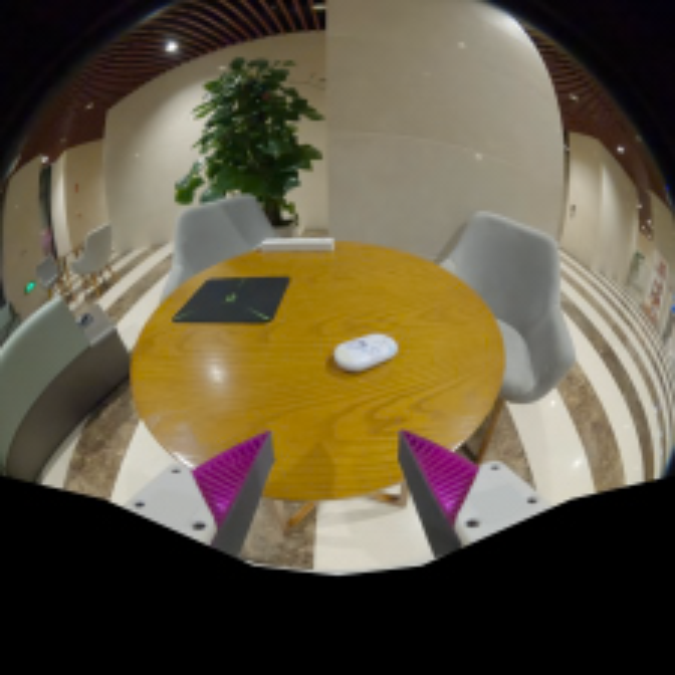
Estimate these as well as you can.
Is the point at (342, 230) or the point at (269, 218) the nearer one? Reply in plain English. Out of the point at (342, 230) and the point at (269, 218), closest to the camera is the point at (342, 230).
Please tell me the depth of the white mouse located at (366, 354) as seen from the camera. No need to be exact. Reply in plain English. The white mouse located at (366, 354) is at a depth of 40 cm.
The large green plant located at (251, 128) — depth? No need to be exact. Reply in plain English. Seen from the camera, the large green plant located at (251, 128) lies at a depth of 127 cm.
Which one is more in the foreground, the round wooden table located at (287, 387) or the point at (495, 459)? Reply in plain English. Looking at the round wooden table located at (287, 387) and the point at (495, 459), what sits nearer the lens is the round wooden table located at (287, 387).
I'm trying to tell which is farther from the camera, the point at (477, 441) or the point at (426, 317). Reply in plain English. Of the point at (477, 441) and the point at (426, 317), the more remote from the camera is the point at (477, 441).
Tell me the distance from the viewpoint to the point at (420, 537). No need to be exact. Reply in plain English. From where the picture was taken, the point at (420, 537) is about 78 cm away.
